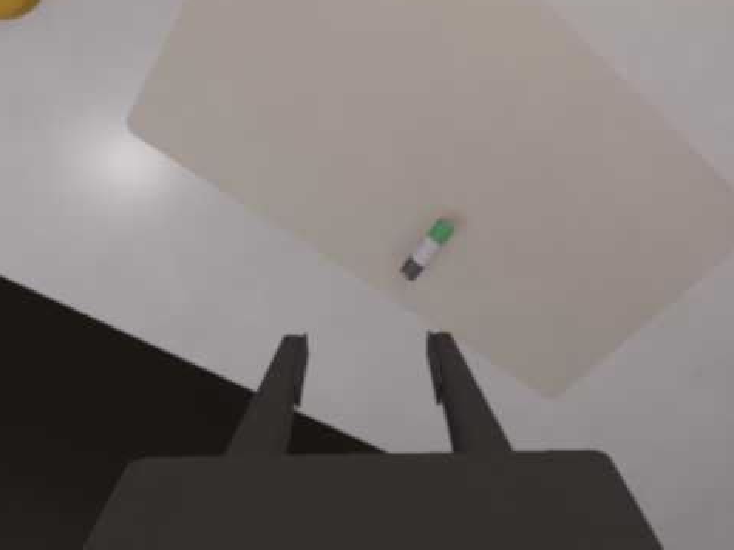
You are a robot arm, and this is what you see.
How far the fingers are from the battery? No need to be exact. Approx. 11 inches.
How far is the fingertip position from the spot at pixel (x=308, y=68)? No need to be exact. Approx. 11 inches.
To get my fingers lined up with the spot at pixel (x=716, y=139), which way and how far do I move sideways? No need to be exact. Right 12 inches.
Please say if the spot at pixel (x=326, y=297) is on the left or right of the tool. Left.
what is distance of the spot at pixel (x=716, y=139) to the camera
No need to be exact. Approx. 15 inches.
